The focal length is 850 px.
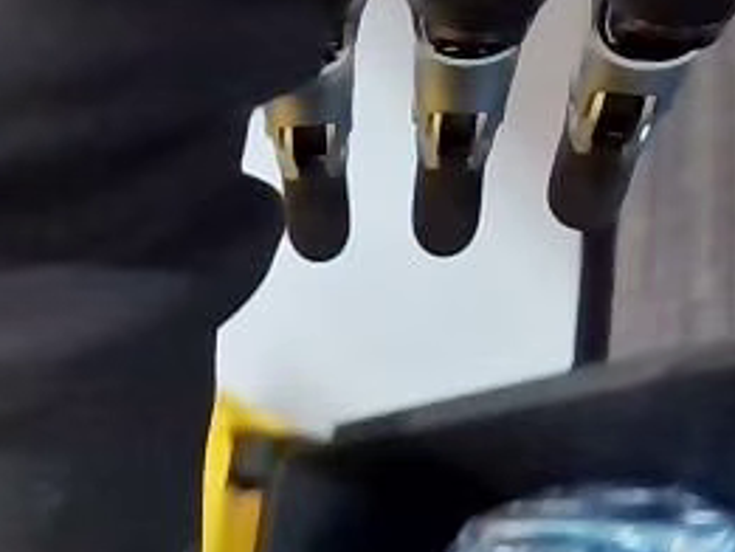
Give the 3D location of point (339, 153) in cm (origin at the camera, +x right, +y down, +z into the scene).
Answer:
(-0.5, -2.0, 15.0)

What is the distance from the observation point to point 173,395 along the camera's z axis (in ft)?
0.201

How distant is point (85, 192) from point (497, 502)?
31.8 centimetres

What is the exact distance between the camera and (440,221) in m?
0.183

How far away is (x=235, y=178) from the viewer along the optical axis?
0.062m

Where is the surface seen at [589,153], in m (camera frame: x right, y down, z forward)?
(0.039, -0.021, 0.157)

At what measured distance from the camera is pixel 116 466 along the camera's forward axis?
2.34 inches

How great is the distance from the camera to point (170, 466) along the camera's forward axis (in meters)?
0.063

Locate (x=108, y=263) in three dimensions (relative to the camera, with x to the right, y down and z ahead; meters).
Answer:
(-0.017, -0.001, 0.055)

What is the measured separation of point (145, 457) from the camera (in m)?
0.061

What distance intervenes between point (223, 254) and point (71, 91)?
0.017m

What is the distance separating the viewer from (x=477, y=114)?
0.164 metres

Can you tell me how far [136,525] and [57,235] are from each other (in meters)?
0.023

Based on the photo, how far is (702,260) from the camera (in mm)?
749

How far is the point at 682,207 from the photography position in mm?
788
